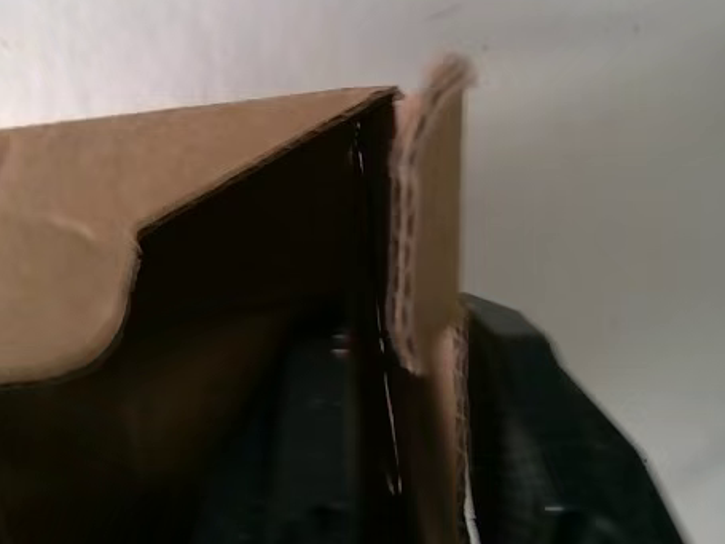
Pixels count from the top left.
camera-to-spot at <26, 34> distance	5.9 in.
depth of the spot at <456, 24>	6.7 in.
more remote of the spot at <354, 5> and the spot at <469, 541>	The spot at <354, 5>.
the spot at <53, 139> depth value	2.8 in.
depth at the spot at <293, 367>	2.7 in.
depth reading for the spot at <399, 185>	2.6 in.
